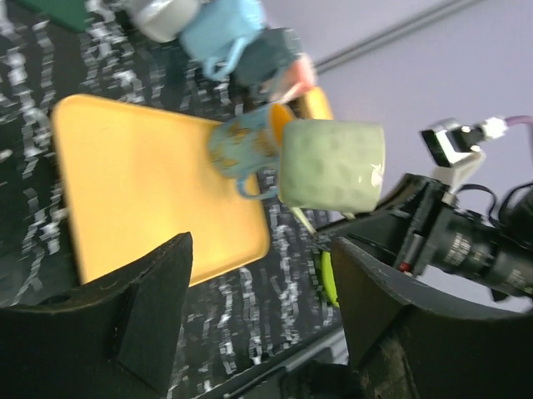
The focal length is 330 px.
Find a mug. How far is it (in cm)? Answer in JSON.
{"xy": [243, 145], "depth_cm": 44.0}
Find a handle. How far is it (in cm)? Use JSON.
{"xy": [239, 45], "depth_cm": 47.5}
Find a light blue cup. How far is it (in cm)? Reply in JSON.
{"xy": [226, 25], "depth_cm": 45.8}
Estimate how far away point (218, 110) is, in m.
0.532
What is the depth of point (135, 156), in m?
0.372
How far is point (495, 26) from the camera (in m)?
0.728
